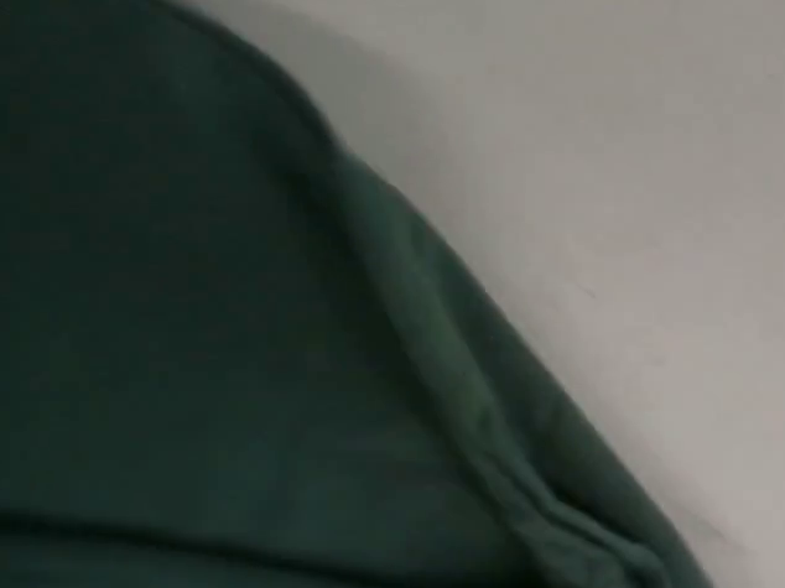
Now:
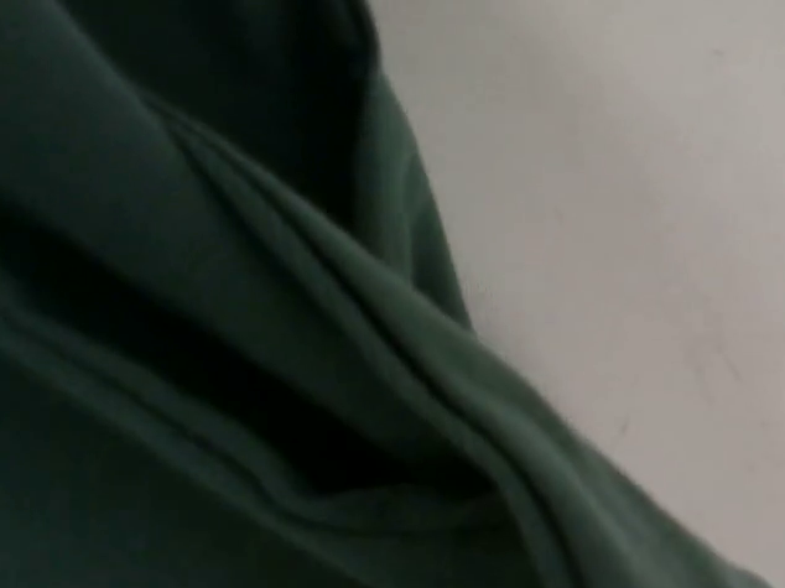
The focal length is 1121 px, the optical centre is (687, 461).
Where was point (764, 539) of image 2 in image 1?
[681, 435]
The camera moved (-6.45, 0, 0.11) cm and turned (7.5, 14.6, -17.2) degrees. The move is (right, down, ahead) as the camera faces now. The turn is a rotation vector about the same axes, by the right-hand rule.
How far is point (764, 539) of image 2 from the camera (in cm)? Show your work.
In image 1: (681, 435)
Lens distortion: small
Corrected for the turn = (681, 435) rotated by (-7.5, -14.6, 17.2) degrees = (378, 538)
Shift in x = 378 - 764 = -386 px
Pixels from centre = 378 - 687 = -309 px
Depth = (focal length × move right - pixels from centre × move ahead) / shift = (1121 × (-6.45) - (-309) × 0.11) / (-386) = (-7230.45 - (-33.99)) / (-386) = -7196.46 / (-386) = 18.6 cm
